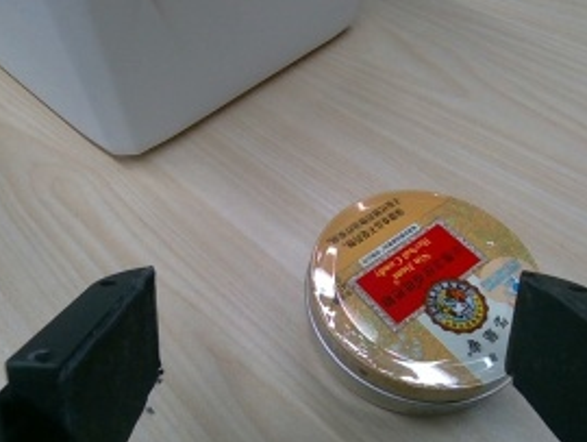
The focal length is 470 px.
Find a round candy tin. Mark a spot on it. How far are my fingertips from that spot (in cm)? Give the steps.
Where the fingertips would meet: at (323, 286), depth ≈ 11.2 cm
Round candy tin: at (420, 262), depth ≈ 14.7 cm
Forward = object depth − fingertip depth = 14.7 − 11.2 = 3.5 cm
Right of the fingertips ≈ 3.3 cm
Down from the fingertips ≈ -0.5 cm
Distance = √(forward² + right² + down²) = √(3.5² + 3.3² + (-0.5)²) = 4.8 cm
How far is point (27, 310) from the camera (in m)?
0.16
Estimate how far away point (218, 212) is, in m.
0.19
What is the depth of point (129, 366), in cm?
8.2
